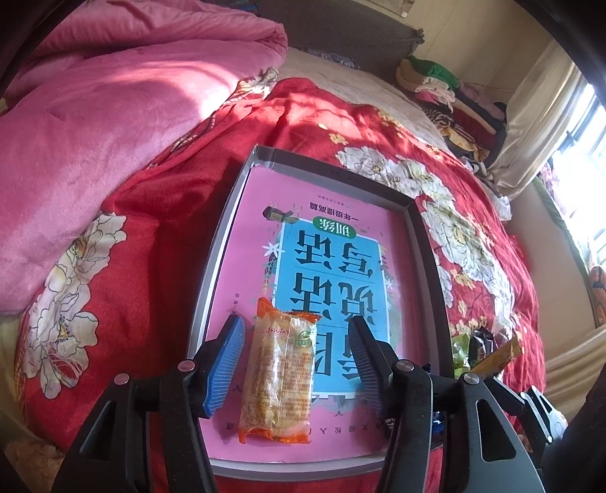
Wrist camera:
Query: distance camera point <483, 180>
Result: 111.4 cm.
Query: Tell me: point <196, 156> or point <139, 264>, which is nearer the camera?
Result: Point <139, 264>.
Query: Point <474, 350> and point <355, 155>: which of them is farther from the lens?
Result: Point <355, 155>.
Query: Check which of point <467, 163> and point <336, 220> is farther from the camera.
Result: Point <467, 163>.
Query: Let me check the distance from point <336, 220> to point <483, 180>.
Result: 152.6 cm.
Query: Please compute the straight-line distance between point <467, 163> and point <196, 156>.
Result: 168.7 cm.
